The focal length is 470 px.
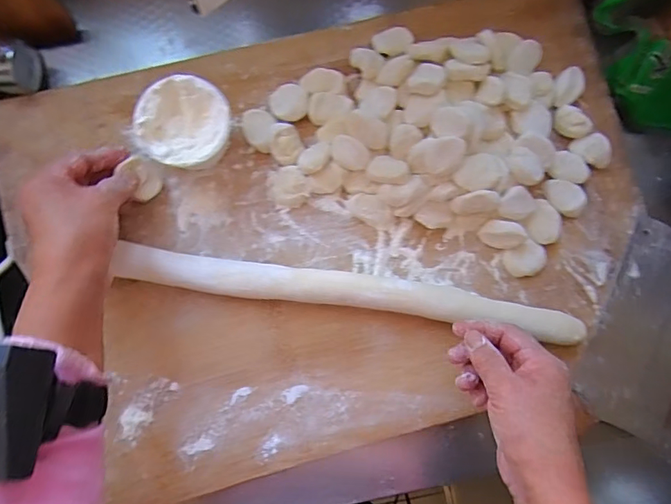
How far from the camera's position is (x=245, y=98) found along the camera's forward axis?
45.0 centimetres

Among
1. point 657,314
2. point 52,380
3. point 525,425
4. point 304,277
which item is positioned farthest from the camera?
point 657,314

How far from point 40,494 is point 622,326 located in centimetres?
47.8

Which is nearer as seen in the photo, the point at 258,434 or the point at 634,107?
the point at 258,434

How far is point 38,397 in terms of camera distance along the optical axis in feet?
0.86

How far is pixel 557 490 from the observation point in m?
0.29

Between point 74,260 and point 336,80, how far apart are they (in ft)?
0.89

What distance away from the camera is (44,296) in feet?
1.03

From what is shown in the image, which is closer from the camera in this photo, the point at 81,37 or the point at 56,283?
the point at 56,283

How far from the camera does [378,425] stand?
0.43 meters

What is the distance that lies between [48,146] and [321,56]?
0.879 feet

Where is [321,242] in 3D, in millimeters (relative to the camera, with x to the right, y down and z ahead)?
(-13, -9, 440)

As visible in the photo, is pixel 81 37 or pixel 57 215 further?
pixel 81 37

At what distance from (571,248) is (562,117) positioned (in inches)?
5.03

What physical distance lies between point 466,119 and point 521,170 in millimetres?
70

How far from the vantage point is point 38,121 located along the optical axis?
435 mm

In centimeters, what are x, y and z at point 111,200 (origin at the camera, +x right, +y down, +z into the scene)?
(-17.2, -3.9, 36.0)

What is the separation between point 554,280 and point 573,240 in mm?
44

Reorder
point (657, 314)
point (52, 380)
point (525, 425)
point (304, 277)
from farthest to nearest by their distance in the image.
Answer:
point (657, 314)
point (304, 277)
point (525, 425)
point (52, 380)

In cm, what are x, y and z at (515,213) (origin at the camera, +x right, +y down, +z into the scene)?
(16.7, -3.6, 43.5)

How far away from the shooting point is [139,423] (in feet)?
1.36

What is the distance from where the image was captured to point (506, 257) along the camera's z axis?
440 mm

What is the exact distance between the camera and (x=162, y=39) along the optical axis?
0.47 m
